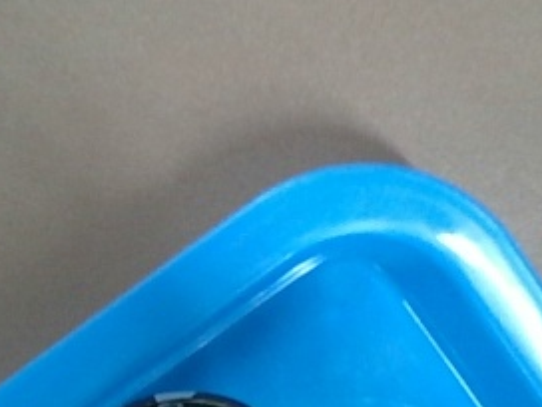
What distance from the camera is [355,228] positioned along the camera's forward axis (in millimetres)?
149

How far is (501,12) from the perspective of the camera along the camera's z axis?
0.176 metres

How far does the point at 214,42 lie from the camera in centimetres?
17.5

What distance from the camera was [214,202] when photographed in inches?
7.09

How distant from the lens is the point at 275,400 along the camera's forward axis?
0.601 ft

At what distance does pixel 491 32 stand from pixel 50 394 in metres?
0.123

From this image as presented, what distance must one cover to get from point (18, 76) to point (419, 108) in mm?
92

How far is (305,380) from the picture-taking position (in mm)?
183

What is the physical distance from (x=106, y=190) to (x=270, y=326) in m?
0.050

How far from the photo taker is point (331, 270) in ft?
0.589

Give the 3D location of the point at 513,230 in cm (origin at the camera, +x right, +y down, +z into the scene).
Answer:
(5.6, 0.6, 18.3)

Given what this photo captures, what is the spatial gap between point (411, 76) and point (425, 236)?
0.044m

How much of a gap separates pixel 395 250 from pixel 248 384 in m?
0.051

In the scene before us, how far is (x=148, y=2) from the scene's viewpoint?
17.4 centimetres

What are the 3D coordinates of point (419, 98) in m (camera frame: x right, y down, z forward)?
(0.033, -0.024, 0.178)

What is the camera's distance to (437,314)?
176mm

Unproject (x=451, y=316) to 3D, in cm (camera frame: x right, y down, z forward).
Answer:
(3.9, 2.5, 17.0)

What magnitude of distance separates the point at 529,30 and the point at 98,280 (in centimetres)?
11.4
